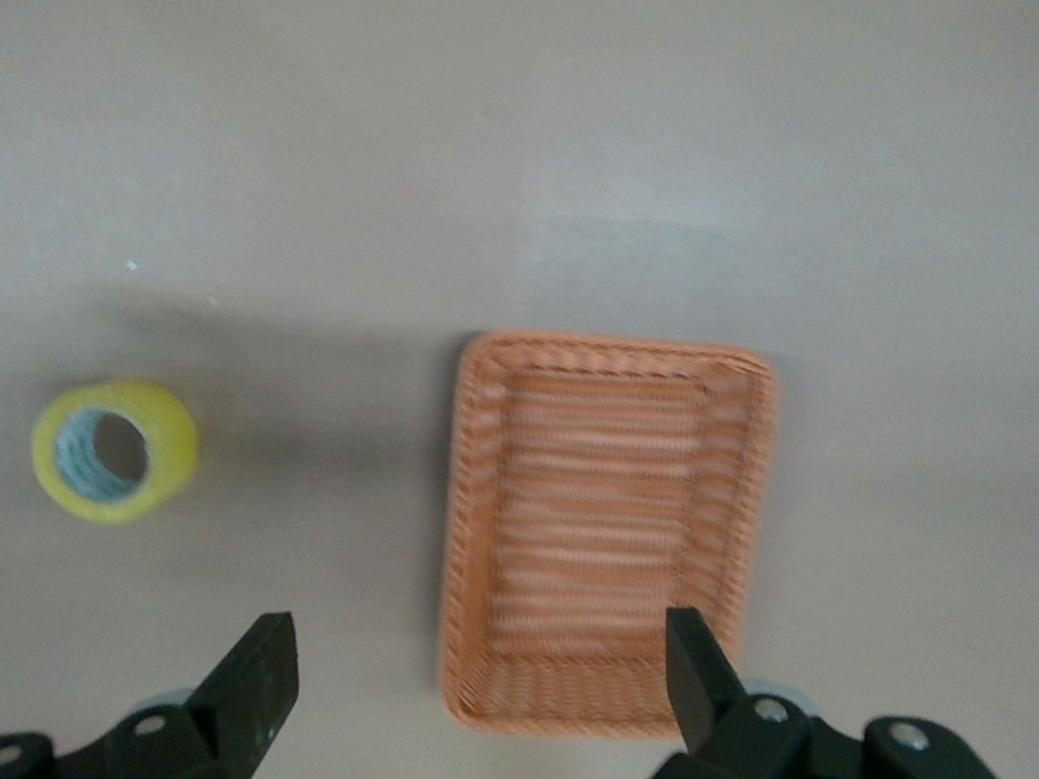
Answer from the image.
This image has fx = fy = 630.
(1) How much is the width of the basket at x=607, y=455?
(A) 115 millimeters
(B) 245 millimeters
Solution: B
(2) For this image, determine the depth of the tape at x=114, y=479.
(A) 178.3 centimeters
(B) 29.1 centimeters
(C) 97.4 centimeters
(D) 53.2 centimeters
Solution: D
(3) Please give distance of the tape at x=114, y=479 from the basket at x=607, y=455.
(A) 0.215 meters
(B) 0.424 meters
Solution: B
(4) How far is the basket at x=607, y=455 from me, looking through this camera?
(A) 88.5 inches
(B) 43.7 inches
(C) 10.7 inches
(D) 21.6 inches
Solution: D
